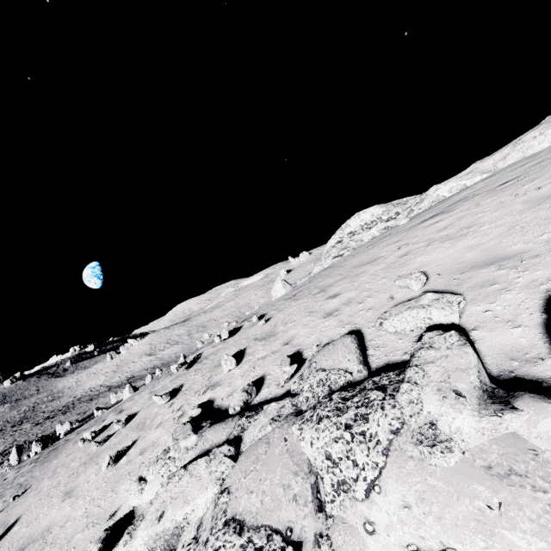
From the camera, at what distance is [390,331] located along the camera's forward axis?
474 centimetres

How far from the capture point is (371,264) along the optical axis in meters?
8.84

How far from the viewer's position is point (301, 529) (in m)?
2.72

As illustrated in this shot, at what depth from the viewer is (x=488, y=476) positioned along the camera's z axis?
7.13 feet

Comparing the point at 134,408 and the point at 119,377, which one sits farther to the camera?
the point at 119,377

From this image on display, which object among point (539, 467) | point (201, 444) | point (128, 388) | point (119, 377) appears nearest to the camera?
point (539, 467)

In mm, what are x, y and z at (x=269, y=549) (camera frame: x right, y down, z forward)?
(-53, 2607, 2619)

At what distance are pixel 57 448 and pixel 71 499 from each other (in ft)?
30.1

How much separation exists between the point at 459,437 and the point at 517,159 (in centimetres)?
1351

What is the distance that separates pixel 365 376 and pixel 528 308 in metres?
2.38

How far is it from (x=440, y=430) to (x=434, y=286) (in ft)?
11.6

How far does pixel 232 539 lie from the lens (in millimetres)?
2840

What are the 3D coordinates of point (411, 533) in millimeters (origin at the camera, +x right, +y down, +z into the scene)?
(1116, 2110, 2254)

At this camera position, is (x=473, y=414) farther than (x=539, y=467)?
Yes

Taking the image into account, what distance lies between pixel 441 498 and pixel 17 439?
57.4 metres

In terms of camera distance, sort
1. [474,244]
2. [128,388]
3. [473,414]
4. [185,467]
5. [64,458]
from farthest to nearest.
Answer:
[128,388]
[64,458]
[474,244]
[185,467]
[473,414]

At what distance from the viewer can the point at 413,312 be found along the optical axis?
4.48 m

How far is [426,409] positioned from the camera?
284 centimetres

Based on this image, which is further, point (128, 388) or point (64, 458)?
point (128, 388)

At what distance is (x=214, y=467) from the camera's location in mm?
3875

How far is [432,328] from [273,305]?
8.10 meters

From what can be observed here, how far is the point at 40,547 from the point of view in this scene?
540cm

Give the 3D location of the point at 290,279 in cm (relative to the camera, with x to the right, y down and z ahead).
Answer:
(405, 104, 7406)
